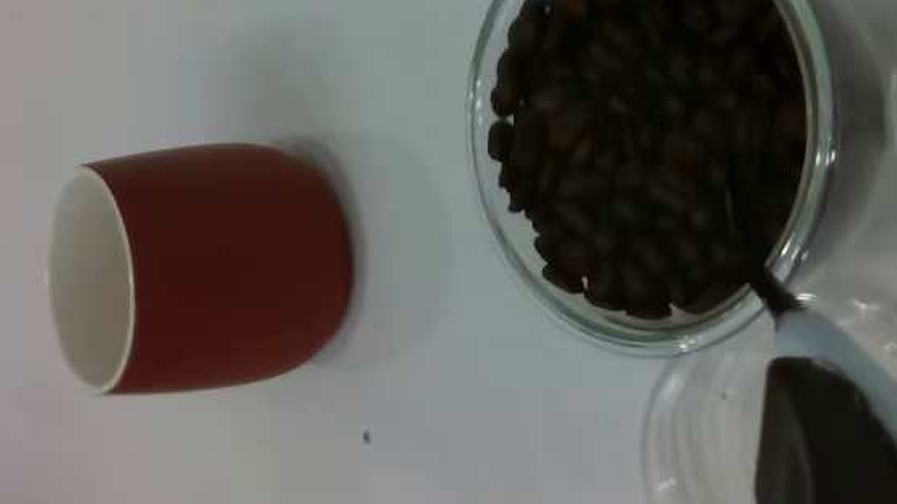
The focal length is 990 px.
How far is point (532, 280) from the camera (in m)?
0.22
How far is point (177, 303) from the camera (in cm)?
32.5
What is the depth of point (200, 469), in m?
0.48
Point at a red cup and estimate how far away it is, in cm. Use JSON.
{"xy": [200, 259], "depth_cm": 33.1}
